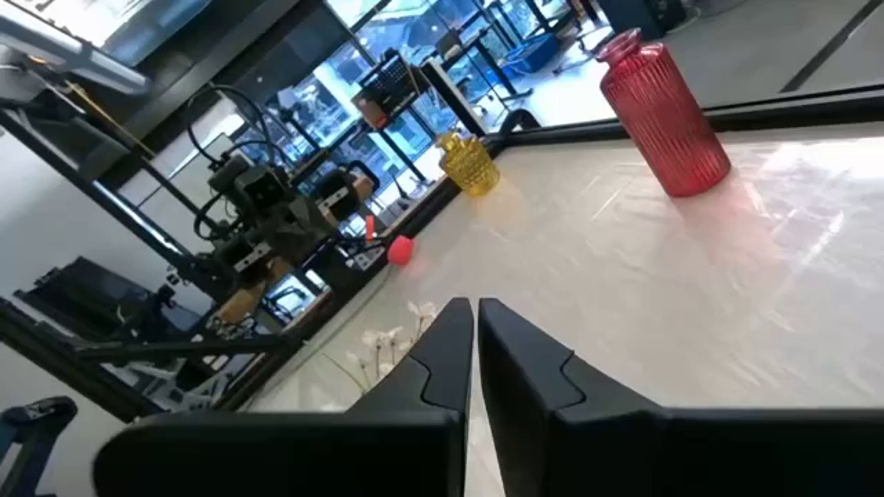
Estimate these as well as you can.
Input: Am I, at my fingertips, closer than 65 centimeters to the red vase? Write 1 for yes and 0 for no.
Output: 1
